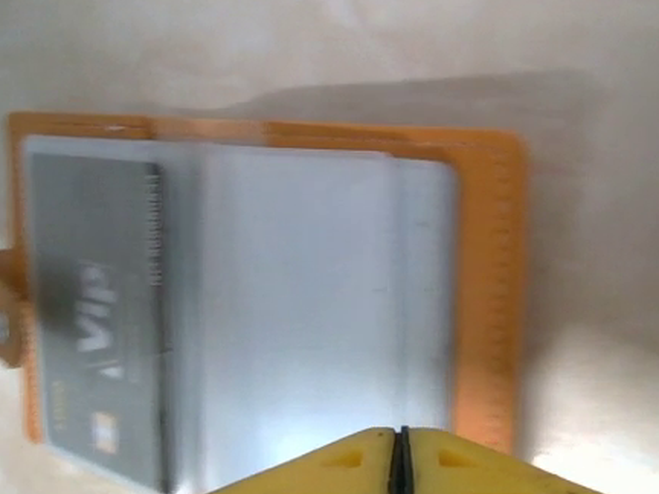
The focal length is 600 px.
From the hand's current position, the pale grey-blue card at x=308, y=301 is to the left.
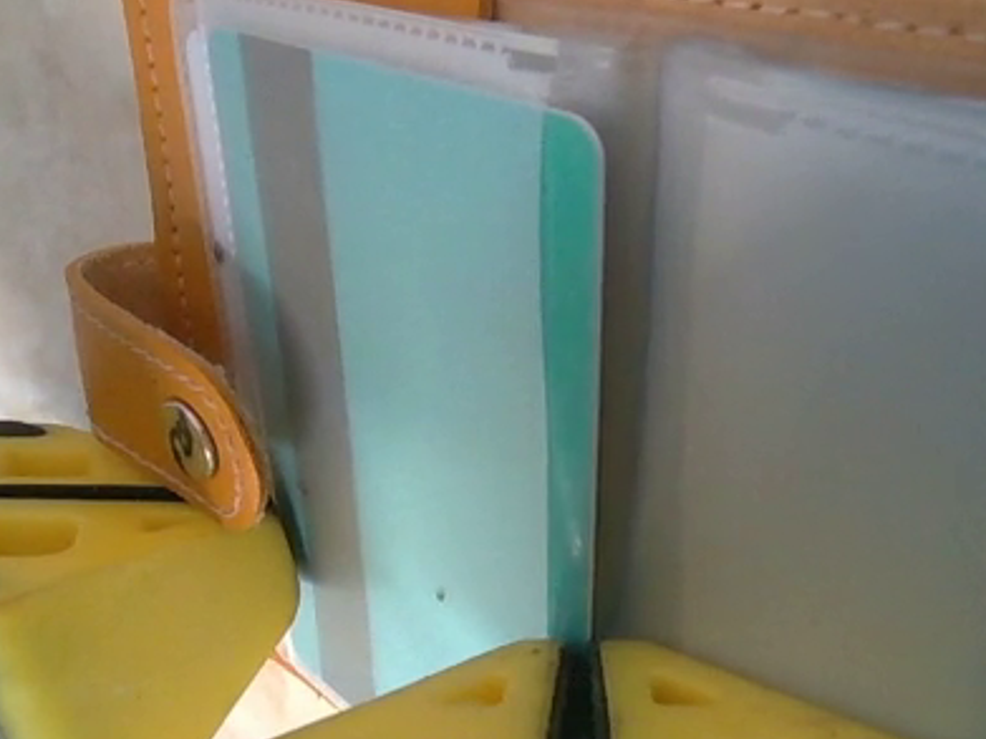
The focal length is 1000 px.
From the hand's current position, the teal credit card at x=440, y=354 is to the left.
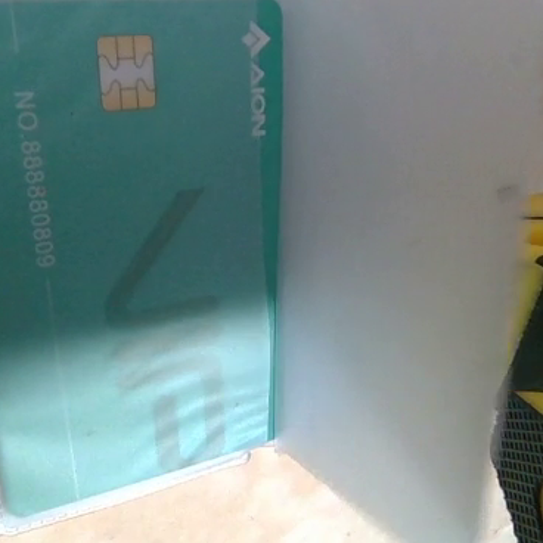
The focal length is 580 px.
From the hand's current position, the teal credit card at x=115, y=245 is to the left.
